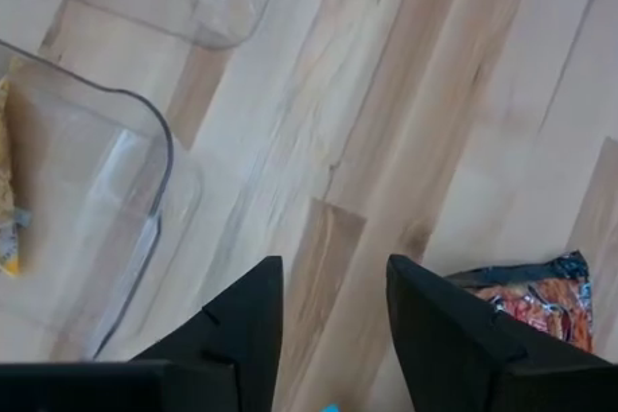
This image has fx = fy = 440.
Find: distance between gripper tips and the black-red packet at pixel (539, 296). Tell me briefly.
Answer:
That's about 20.7 cm.
